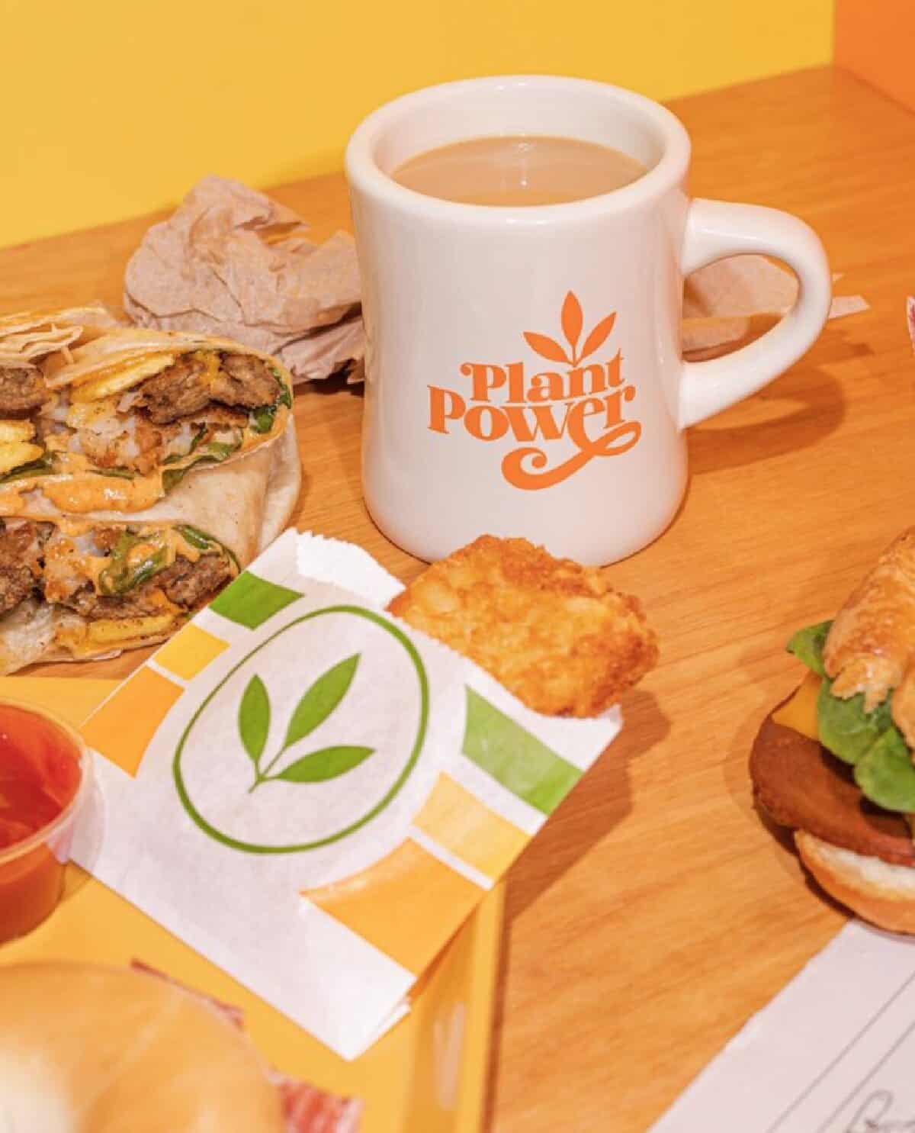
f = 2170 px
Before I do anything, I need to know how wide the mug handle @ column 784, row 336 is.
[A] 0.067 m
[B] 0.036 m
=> B
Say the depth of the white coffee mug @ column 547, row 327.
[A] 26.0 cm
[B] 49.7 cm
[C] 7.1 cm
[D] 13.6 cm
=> B
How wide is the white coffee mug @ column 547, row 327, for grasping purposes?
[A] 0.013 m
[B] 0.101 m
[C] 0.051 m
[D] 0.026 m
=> B
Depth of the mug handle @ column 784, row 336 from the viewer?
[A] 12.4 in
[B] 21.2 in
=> B
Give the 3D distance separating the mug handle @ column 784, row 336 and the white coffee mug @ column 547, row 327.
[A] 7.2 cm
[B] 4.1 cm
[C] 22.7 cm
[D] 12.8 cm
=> A
